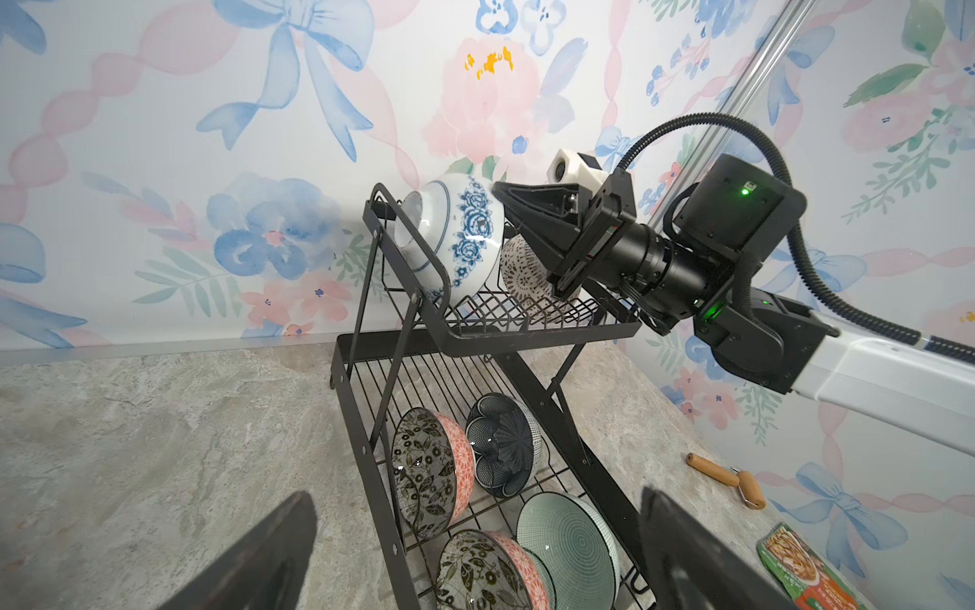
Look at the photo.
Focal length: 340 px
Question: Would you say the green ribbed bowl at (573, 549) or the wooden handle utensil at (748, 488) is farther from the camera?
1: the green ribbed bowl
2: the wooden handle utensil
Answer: 2

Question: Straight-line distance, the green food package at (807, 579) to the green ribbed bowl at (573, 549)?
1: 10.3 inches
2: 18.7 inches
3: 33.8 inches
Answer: 2

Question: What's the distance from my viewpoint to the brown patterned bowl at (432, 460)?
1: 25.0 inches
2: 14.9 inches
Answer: 2

